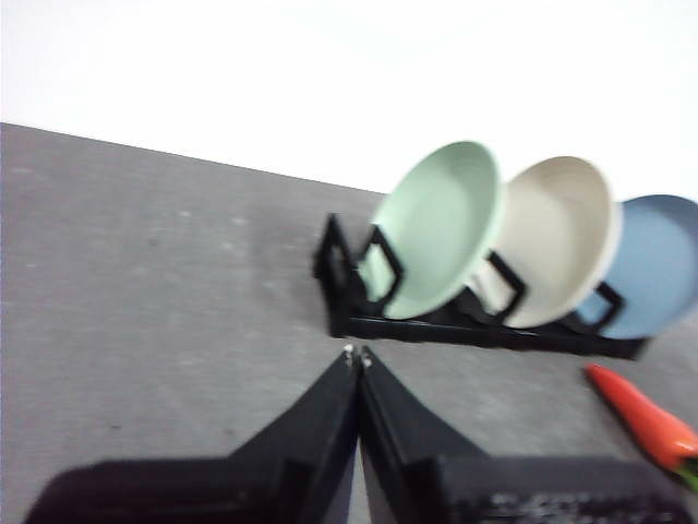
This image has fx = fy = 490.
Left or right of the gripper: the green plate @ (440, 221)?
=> right
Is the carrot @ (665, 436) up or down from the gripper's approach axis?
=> down
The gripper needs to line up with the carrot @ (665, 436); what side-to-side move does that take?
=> right 27.9 cm
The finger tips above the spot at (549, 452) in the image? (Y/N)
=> Y
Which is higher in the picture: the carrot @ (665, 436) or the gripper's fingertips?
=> the gripper's fingertips
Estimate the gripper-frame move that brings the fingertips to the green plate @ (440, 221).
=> right 8.8 cm, down 7.0 cm, forward 39.2 cm
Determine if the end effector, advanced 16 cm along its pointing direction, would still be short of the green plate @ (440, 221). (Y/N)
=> Y
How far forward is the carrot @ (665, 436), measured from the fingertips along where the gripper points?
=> around 25.1 cm
